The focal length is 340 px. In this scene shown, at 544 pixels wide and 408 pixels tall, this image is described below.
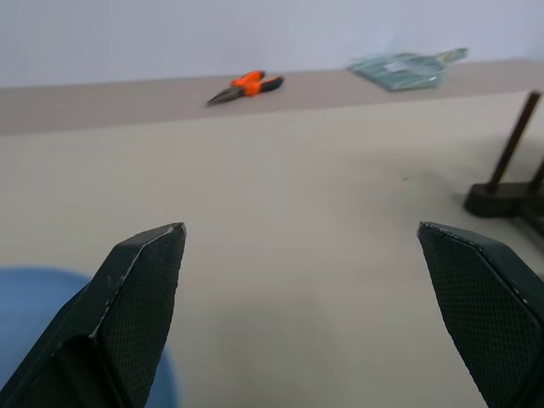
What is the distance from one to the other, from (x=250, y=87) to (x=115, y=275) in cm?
47.7

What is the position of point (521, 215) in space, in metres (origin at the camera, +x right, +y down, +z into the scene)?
(0.190, 0.007, 0.254)

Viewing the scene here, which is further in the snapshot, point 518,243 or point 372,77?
point 372,77

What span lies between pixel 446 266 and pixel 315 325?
9.4 cm

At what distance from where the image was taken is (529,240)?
0.792ft

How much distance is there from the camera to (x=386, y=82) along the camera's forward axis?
562 mm

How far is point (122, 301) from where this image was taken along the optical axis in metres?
0.063

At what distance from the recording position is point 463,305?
78 millimetres

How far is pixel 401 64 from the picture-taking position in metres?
0.611

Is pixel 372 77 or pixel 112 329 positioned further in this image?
pixel 372 77

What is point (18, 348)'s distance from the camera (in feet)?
0.495

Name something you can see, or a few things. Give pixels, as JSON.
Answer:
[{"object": "blue plate", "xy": [34, 310]}]

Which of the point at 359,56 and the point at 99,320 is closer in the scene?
the point at 99,320

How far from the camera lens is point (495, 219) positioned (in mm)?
260

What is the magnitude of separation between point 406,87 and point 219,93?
1.012 ft

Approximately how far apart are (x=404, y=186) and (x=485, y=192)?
0.061 meters

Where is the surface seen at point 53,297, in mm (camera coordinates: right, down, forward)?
(-109, 45, 167)

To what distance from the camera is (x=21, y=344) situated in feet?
0.498
